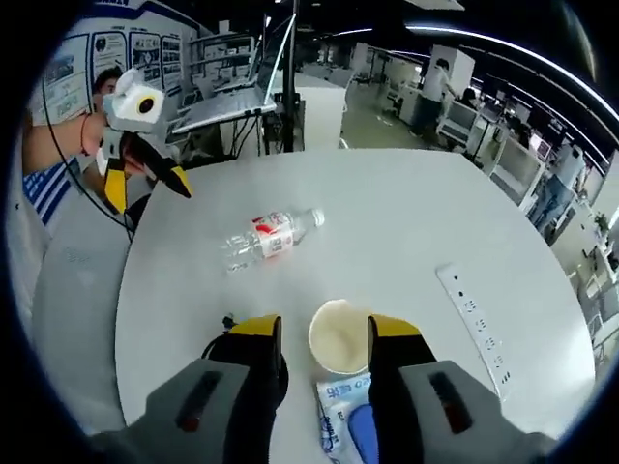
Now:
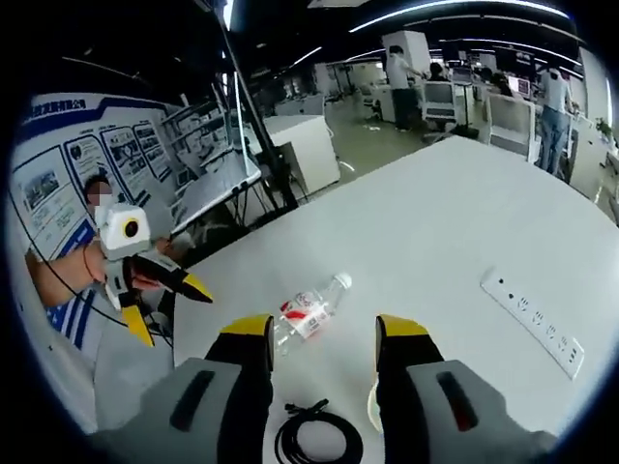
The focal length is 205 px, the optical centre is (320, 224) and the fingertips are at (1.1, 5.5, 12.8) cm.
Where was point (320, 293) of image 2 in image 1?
[293, 218]
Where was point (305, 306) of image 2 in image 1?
[276, 224]
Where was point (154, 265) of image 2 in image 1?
[149, 147]
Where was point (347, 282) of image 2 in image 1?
[320, 219]
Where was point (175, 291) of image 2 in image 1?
[158, 178]
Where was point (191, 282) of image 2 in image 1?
[177, 172]
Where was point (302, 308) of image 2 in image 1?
[272, 225]
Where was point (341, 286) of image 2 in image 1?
[314, 221]
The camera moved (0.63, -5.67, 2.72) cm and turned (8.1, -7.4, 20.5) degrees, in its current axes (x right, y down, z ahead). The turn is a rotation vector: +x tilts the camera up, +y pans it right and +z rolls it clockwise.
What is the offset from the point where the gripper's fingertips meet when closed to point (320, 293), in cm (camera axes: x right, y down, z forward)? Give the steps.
Same point in image 1: (293, 218)
Lens distortion: too large to triangulate
Depth ≈ 28.2 cm
Right of the camera ≈ 0.0 cm
Down from the camera ≈ 9.9 cm
Offset = (right, down, depth) − fingertips = (0.0, 9.9, 28.2) − (1.1, 5.5, 12.8) = (-1.1, 4.4, 15.4) cm
Between the fingers? no
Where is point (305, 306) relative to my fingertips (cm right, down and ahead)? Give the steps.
Same point in image 1: (276, 224)
Lens distortion: too large to triangulate
Depth ≈ 26.2 cm
Right of the camera ≈ -2.1 cm
Down from the camera ≈ 11.3 cm
Offset = (right, down, depth) − fingertips = (-2.1, 11.3, 26.2) − (1.1, 5.5, 12.8) = (-3.2, 5.8, 13.4) cm
Between the fingers? no
